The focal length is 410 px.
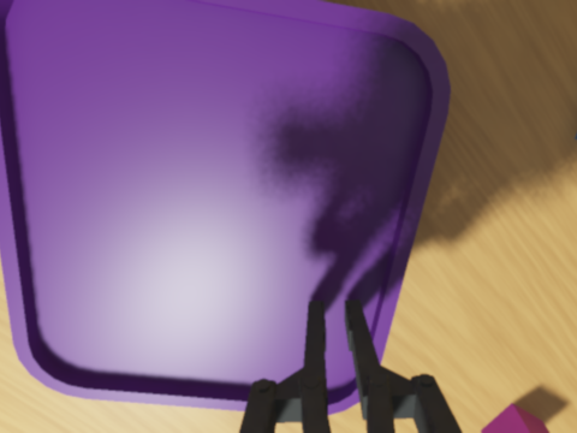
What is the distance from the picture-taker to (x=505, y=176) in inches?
6.16

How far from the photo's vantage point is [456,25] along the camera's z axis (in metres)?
0.137

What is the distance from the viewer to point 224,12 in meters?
0.136

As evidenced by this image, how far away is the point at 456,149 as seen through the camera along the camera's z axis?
0.153 metres

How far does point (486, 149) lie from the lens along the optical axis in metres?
0.153

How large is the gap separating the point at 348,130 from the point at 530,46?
0.071 metres

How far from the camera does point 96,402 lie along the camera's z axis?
0.670ft

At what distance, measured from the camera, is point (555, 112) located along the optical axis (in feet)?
0.481

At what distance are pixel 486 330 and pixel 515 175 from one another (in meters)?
0.075

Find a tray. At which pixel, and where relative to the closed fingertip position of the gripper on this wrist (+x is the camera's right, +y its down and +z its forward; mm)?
[201,185], offset (-53, -52, -17)

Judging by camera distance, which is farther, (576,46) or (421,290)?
(421,290)

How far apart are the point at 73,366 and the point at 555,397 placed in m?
0.235

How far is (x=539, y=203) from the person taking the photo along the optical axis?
16.0 cm

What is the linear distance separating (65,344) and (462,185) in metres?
0.183

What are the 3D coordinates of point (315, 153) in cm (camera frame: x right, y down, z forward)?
(1.1, -2.4, 15.2)

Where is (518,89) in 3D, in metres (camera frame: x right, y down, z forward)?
(0.085, -0.047, 0.144)
